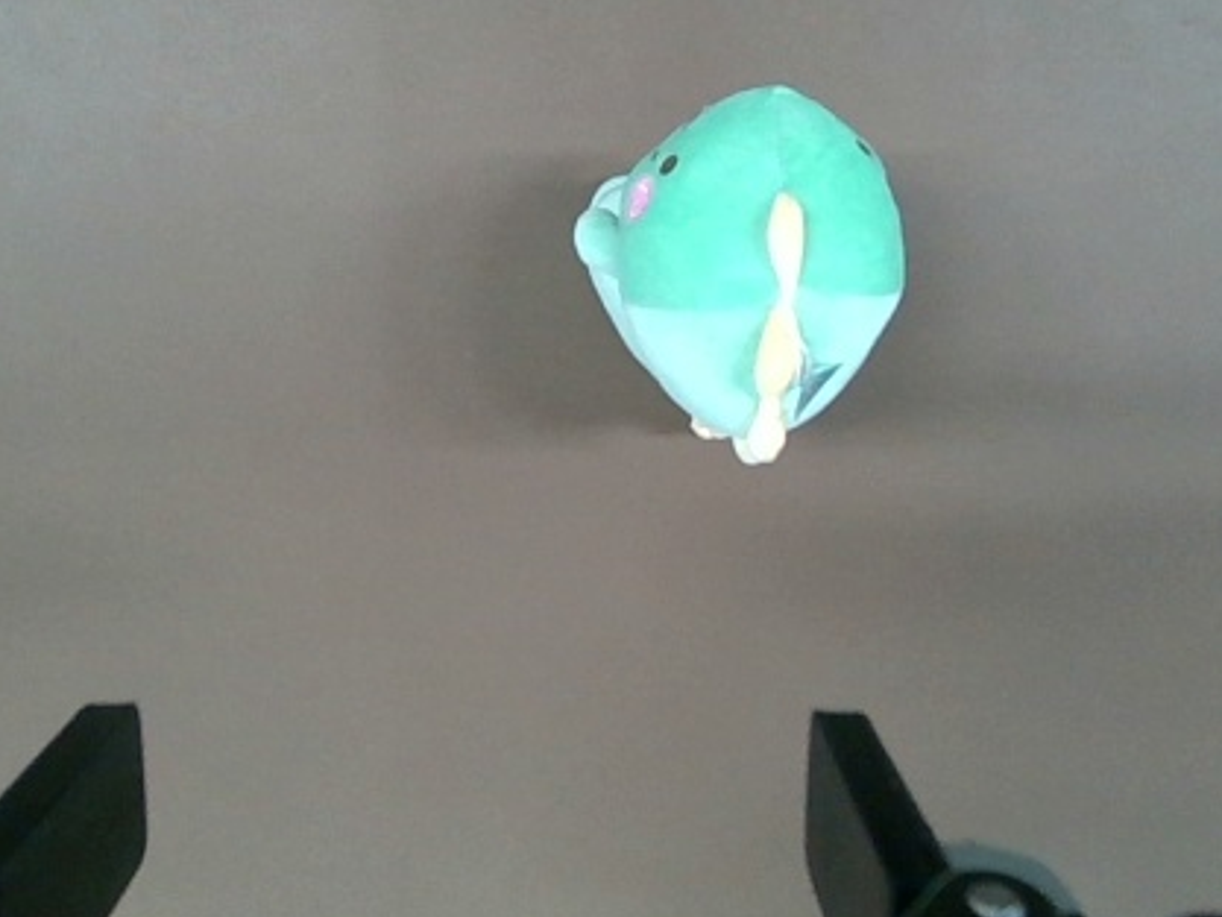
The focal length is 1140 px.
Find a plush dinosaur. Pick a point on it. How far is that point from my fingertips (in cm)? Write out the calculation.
Where the fingertips would meet: at (486, 739), depth ≈ 16.4 cm
Plush dinosaur: at (745, 250), depth ≈ 37.7 cm
Ahead = object depth − fingertip depth = 37.7 − 16.4 = 21.3 cm
Right of the fingertips ≈ 7.2 cm
Down from the fingertips ≈ -8.5 cm
Distance = √(ahead² + right² + down²) = √(21.3² + 7.2² + (-8.5)²) = 24.0 cm
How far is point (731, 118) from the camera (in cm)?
39.5
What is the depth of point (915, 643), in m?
0.578
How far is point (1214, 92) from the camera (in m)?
0.539
